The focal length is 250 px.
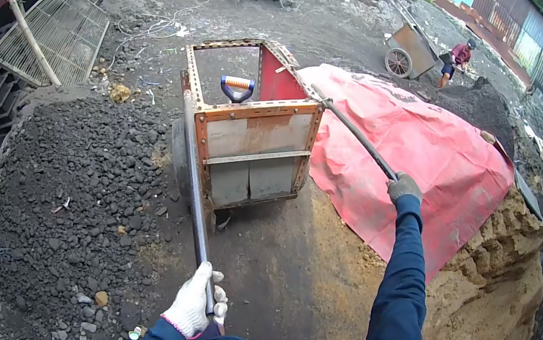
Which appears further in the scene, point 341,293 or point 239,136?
point 341,293

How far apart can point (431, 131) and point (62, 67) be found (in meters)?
3.53

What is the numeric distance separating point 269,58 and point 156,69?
1.76m

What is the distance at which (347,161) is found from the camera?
1.79 metres

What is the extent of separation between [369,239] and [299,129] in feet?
3.49

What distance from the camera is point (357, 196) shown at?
1.73m

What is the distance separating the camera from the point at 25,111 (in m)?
1.20

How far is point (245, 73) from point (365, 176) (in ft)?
5.61

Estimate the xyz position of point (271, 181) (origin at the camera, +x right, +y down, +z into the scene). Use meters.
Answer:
(0.002, 0.055, 1.198)

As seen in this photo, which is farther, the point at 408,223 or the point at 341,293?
the point at 341,293

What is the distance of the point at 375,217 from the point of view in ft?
5.36

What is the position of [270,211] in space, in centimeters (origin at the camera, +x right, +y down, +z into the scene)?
(-0.5, 26.6, 159.3)

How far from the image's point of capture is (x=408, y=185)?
554 millimetres

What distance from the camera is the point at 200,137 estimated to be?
879mm

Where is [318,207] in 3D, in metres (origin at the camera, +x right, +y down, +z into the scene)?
(0.345, 0.271, 1.764)

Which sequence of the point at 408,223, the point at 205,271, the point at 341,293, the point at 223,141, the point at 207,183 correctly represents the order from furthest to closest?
1. the point at 341,293
2. the point at 207,183
3. the point at 223,141
4. the point at 408,223
5. the point at 205,271

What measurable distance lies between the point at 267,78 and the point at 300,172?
0.68m

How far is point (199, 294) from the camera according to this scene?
0.39m

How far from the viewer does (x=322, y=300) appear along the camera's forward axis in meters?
1.34

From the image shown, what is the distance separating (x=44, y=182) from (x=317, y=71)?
8.145ft

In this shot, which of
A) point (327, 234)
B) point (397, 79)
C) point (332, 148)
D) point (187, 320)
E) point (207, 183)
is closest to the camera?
point (187, 320)

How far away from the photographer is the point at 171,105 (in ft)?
7.12

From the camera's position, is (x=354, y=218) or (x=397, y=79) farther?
(x=397, y=79)
